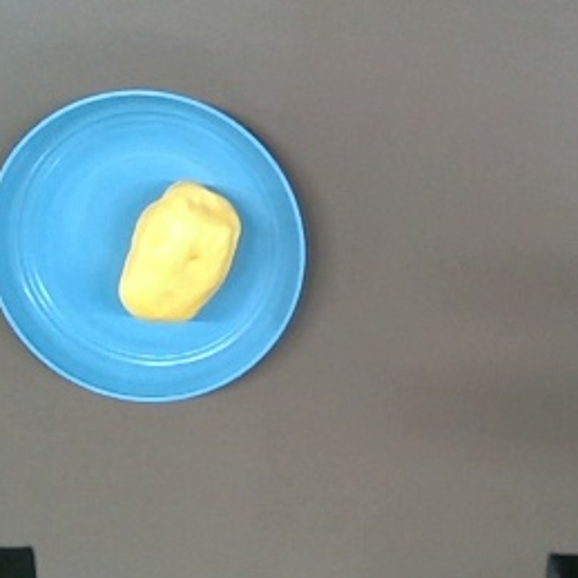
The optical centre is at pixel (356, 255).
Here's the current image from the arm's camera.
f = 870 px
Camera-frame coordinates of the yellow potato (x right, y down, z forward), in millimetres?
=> (-98, -14, 504)
